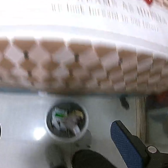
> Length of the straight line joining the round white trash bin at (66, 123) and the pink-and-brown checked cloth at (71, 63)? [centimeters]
52.0 centimeters.
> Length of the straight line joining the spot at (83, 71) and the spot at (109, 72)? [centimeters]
8.8 centimeters.
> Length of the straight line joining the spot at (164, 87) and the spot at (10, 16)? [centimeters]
70.5 centimeters.
